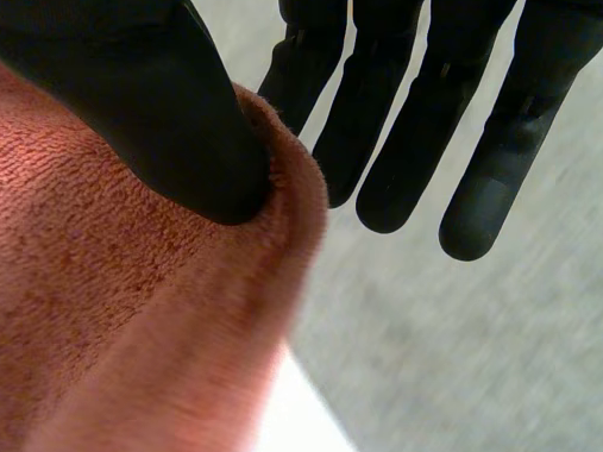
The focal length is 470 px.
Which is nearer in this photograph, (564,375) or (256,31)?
(564,375)

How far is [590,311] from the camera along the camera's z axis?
554mm

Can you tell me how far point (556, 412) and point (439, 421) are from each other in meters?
0.148

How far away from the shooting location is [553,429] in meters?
0.569

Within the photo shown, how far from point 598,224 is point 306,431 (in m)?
0.463

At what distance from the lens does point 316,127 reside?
0.672 m

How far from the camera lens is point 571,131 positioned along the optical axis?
1.835 feet

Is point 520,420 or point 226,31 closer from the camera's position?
point 520,420

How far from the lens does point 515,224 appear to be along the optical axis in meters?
0.583

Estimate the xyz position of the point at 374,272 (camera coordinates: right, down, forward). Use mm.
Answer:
(101, 66, 649)

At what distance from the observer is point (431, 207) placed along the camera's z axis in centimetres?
62.0

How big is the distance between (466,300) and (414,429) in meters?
0.197

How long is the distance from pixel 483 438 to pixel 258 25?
2.171ft

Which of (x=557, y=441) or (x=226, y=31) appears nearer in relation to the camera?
(x=557, y=441)

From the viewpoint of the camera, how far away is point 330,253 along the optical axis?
0.671m

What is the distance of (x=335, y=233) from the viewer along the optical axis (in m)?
0.667

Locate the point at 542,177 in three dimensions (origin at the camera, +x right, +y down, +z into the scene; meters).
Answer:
(0.301, -0.060, 0.571)

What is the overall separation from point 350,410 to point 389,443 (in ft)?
0.229

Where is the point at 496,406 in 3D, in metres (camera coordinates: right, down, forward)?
(0.256, 0.237, 0.594)

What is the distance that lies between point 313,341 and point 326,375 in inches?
2.05

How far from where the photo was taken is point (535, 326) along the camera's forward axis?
576 mm
